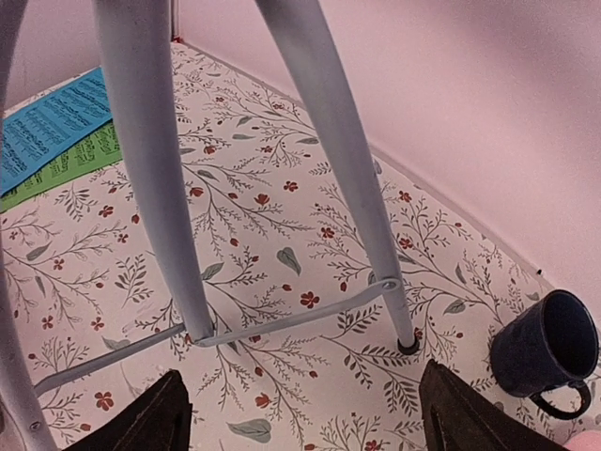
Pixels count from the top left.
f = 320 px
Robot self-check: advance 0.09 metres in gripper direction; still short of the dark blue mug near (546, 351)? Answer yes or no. no
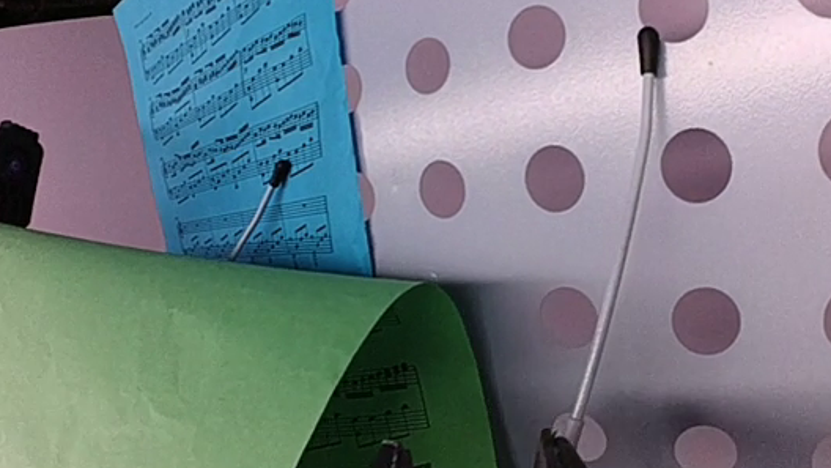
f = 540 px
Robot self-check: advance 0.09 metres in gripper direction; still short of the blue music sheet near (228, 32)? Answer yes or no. yes
